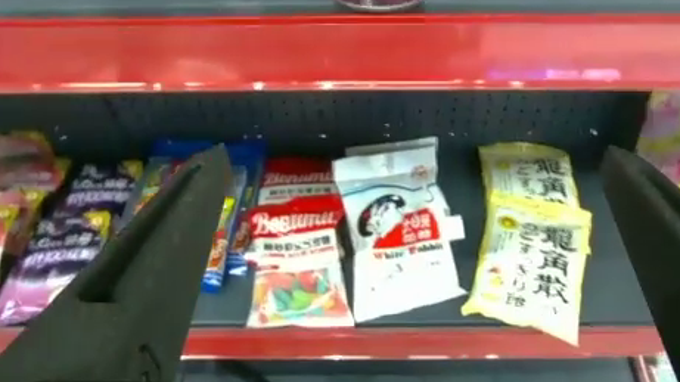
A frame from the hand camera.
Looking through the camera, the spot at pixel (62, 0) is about 11.2 inches away.
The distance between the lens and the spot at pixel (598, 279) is 23.7 inches.
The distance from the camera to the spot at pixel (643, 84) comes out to 10.2 inches.
